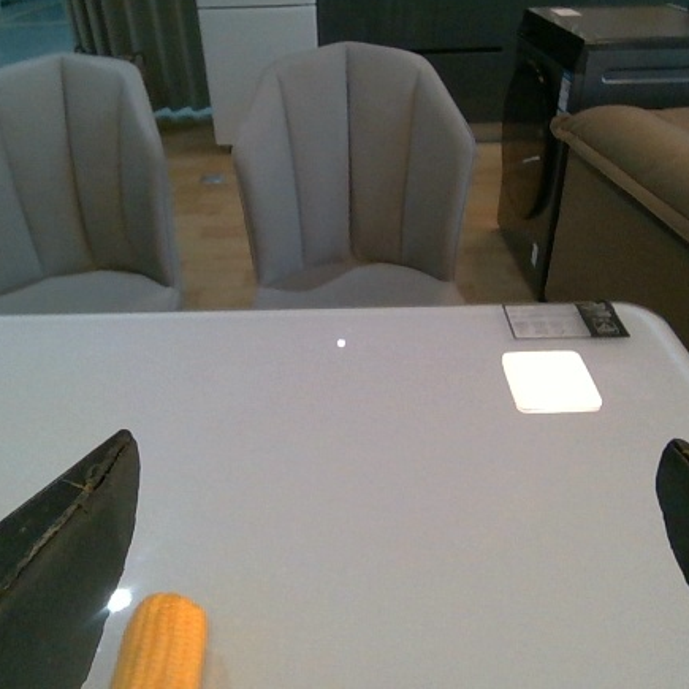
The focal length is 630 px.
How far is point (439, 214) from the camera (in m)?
1.164
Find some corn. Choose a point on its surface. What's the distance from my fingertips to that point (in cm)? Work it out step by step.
Where the fingertips would meet: pixel (395, 458), depth ≈ 10.0 cm
Corn: pixel (167, 629), depth ≈ 38.4 cm
Ahead = object depth - fingertip depth = 38.4 - 10.0 = 28.4 cm
Right of the fingertips ≈ -11.7 cm
Down from the fingertips ≈ 17.0 cm
Total distance = √(ahead² + right² + down²) = √(28.4² + (-11.7)² + 17.0²) = 35.1 cm
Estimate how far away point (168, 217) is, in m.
1.258
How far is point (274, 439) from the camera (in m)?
0.611
